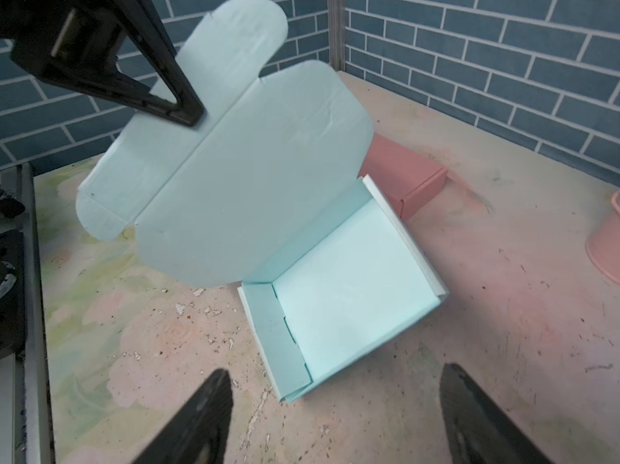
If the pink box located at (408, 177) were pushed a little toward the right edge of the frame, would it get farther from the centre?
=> yes
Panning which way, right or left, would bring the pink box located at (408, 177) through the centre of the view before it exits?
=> right
